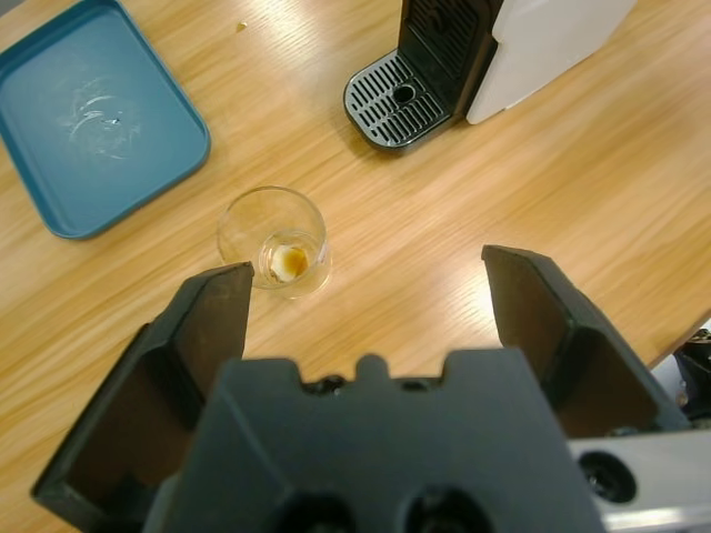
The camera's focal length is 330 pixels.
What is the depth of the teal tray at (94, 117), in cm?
31.5
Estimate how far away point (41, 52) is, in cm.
32.6
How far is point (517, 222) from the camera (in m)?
0.30
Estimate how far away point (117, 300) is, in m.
0.29
